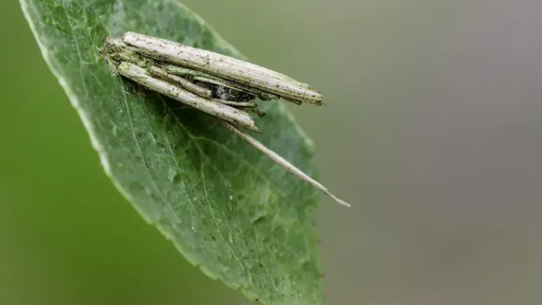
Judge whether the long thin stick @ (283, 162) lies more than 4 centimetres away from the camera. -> No
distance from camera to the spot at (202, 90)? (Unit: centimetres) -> 2.5 centimetres
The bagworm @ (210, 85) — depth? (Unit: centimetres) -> 2.5 centimetres
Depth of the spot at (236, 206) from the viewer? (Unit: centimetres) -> 2.5 centimetres
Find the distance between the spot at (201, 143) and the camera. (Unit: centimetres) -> 2.5 centimetres
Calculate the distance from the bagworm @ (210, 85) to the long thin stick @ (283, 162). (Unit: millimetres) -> 5 millimetres
